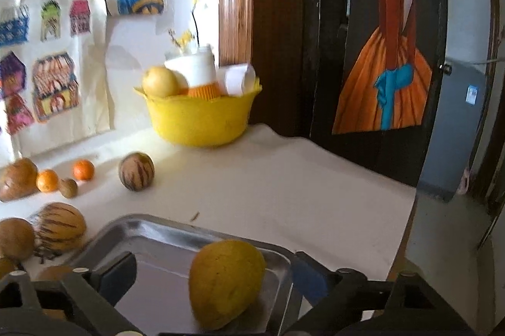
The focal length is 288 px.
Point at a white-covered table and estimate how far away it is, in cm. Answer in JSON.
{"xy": [306, 191], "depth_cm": 36.2}
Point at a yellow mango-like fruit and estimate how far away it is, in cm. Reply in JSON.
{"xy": [225, 288], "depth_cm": 18.1}
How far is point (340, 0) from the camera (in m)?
0.572
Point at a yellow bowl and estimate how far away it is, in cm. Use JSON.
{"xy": [199, 118], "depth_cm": 41.0}
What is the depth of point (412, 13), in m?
0.669
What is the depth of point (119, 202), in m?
0.341
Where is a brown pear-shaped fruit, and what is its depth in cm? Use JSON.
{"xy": [16, 178], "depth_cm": 32.1}
